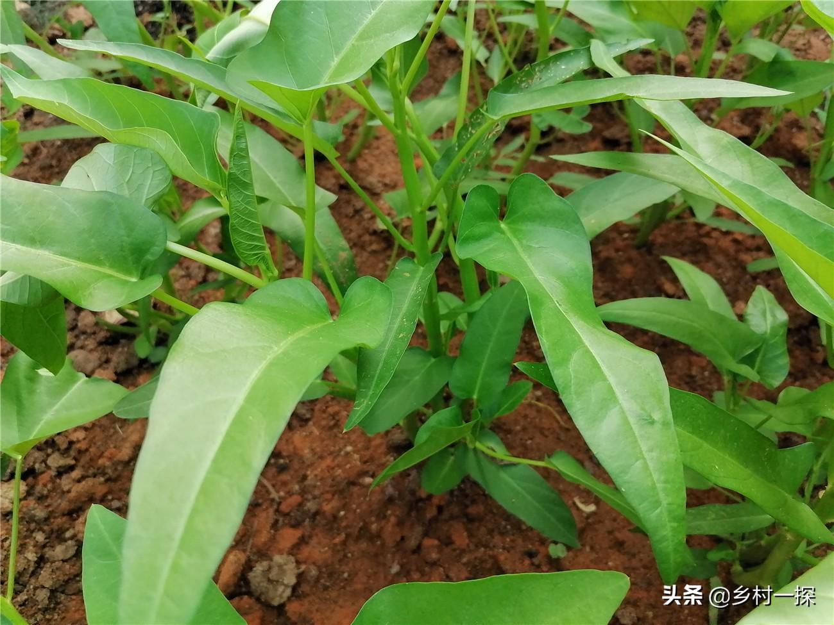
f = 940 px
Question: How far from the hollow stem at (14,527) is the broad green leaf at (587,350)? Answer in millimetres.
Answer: About 187 mm, straight-line.

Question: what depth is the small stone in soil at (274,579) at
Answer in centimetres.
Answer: It's roughly 35.8 cm from the lens.

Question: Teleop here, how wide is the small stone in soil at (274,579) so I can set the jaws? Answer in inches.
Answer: It's about 0.7 in across.

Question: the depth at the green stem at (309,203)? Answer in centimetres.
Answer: Approximately 29.3 cm.

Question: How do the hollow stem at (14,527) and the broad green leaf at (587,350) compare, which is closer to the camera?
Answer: That would be the broad green leaf.

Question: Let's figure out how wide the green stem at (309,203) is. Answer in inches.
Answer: About 0.1 in across.

